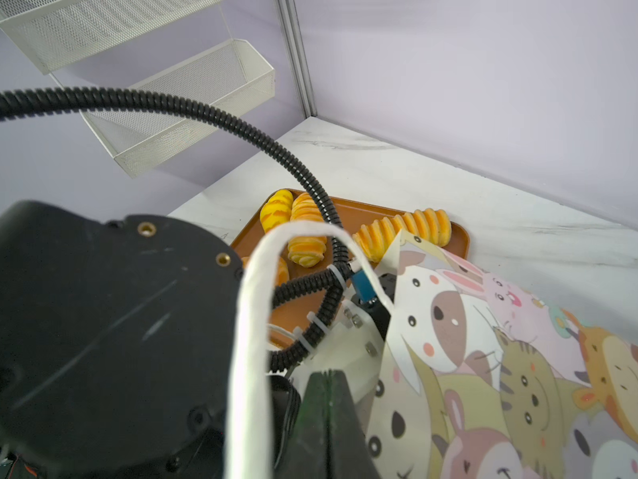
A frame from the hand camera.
1. Which one's nearer, the point at (x=298, y=418) or the point at (x=390, y=184)? Reply in plain English.
When the point at (x=298, y=418) and the point at (x=390, y=184) are compared by distance to the camera, the closer is the point at (x=298, y=418).
2. Estimate how far from the lens the point at (x=555, y=87) is. In centimeters, please. Reply in plain English.
The scene depth at the point at (x=555, y=87) is 35.5 centimetres.
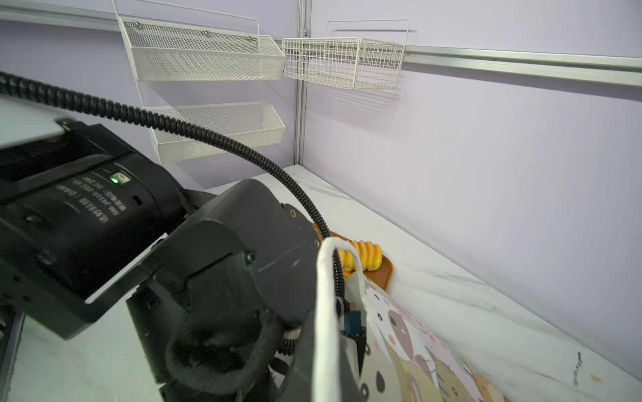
3. Which one's nearer, the point at (x=540, y=275) or the point at (x=268, y=75)? Reply in plain English.
When the point at (x=540, y=275) and the point at (x=268, y=75) are compared by distance to the camera, the closer is the point at (x=540, y=275).
4. Estimate how far from the lens the point at (x=458, y=140) is. In centimeters, please. Reply in plain English.
The scene depth at the point at (x=458, y=140) is 48.3 centimetres.
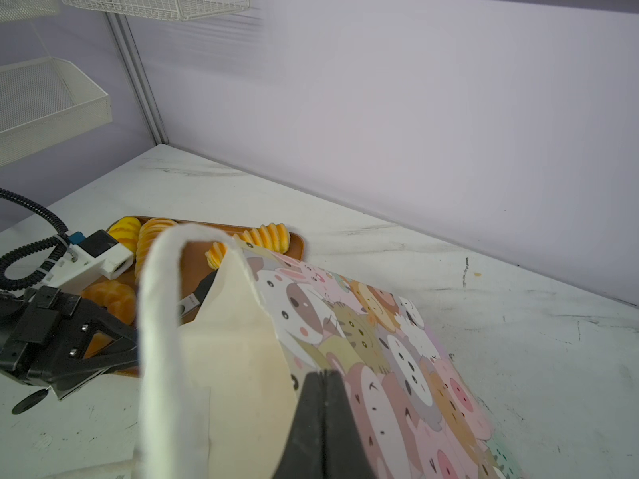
5. Which one's nearer, the point at (x=514, y=450) or the point at (x=46, y=129)? Reply in plain English.
When the point at (x=514, y=450) and the point at (x=46, y=129) are compared by distance to the camera, the closer is the point at (x=514, y=450).
6. Estimate how far from the lens the point at (x=625, y=30) is. In centimeters, please. Reply in plain English.
The scene depth at the point at (x=625, y=30) is 29.6 centimetres.
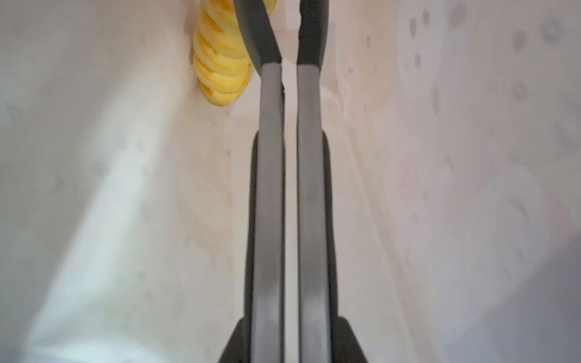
7. Which one's nearer, the point at (x=316, y=291) or the point at (x=202, y=79)? Reply in plain English.
When the point at (x=316, y=291) and the point at (x=202, y=79) are compared by distance to the camera, the closer is the point at (x=316, y=291).
8. Estimate how far from the lens the point at (x=232, y=354) is. In centimeters, please. Reply in plain English.
The scene depth at the point at (x=232, y=354) is 7.8 centimetres.
